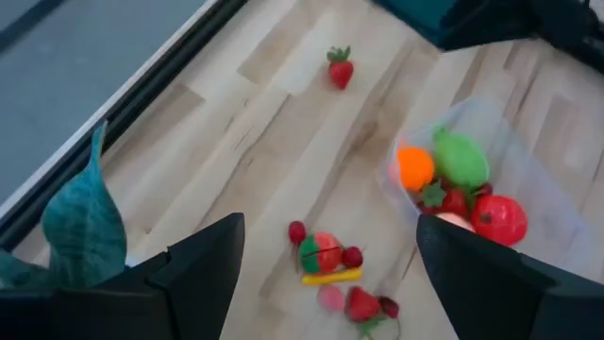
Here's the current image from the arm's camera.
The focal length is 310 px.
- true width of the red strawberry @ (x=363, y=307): 3.4 cm.
